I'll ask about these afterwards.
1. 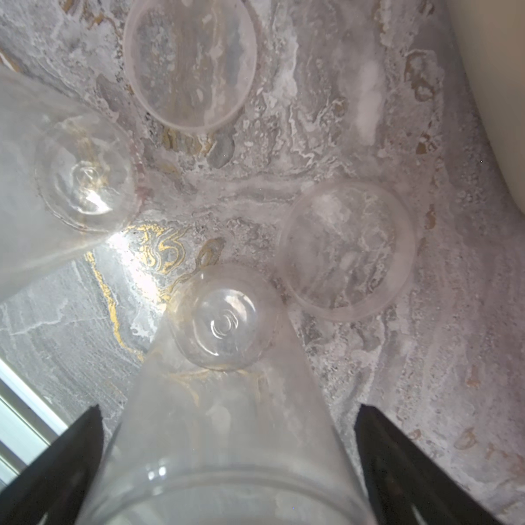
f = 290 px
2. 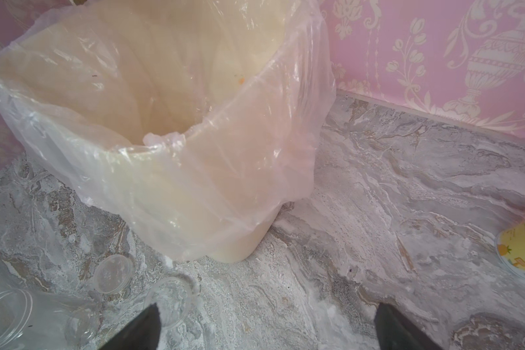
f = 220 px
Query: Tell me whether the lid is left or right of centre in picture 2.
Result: Left
